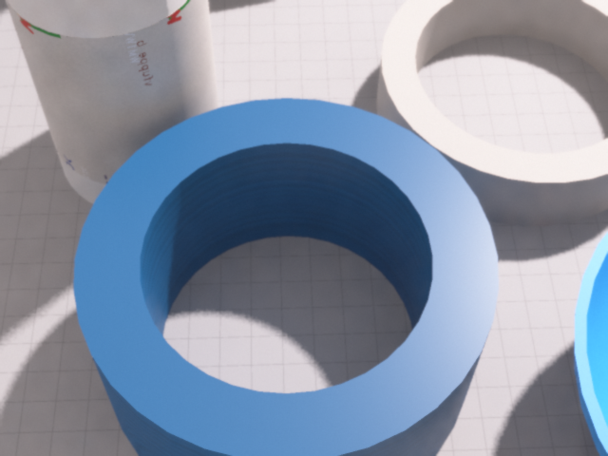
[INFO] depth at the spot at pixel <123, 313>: 9.4in
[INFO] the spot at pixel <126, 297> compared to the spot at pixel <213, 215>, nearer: the spot at pixel <126, 297>
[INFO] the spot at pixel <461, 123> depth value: 13.2in
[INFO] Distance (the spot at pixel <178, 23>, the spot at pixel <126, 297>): 3.0in
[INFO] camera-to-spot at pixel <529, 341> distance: 11.3in
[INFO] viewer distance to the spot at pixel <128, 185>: 10.2in
